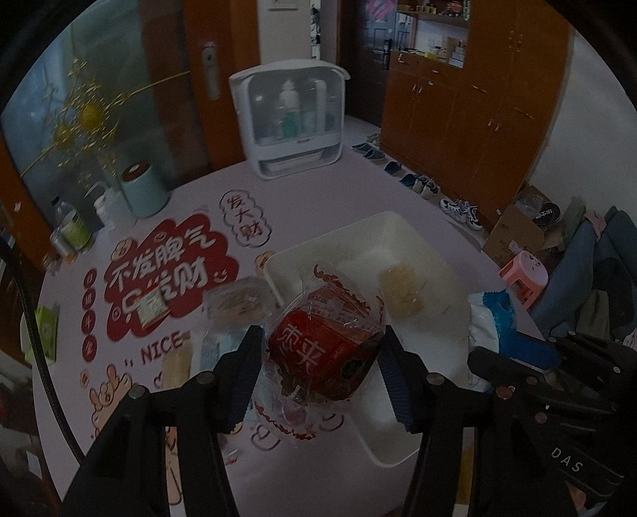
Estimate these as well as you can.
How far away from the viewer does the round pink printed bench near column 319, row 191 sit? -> 0.579m
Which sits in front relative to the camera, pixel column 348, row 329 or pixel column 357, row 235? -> Pixel column 348, row 329
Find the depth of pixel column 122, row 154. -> 0.467m
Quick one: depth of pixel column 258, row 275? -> 0.435m
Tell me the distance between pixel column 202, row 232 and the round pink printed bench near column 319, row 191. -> 0.293m
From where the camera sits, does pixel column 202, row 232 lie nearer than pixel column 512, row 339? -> No
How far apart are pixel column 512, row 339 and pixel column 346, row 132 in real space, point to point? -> 2.837m
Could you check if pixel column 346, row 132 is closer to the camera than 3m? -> Yes
